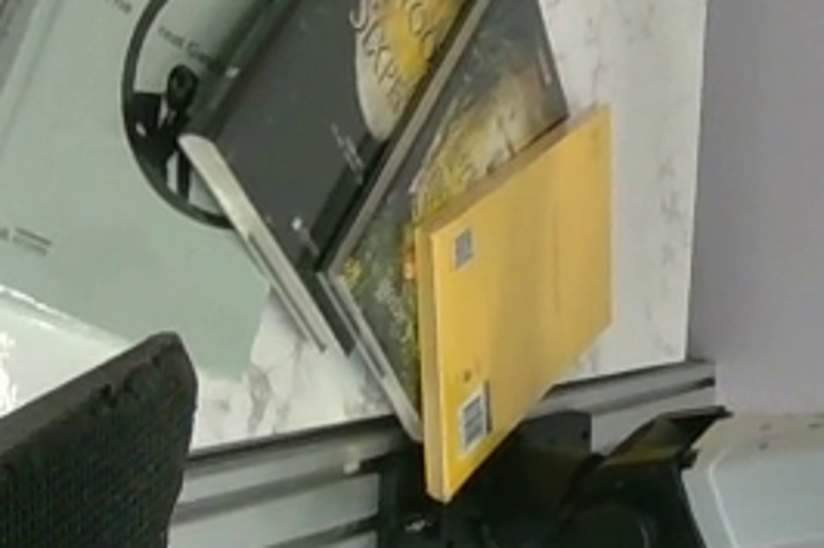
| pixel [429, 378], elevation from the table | 3.5 centimeters |
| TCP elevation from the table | 31.9 centimeters |
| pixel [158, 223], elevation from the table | 2.0 centimeters |
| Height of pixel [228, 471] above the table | 0.0 centimeters |
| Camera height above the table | 39.8 centimeters |
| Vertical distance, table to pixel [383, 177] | 4.0 centimeters |
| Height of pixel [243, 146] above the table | 4.9 centimeters |
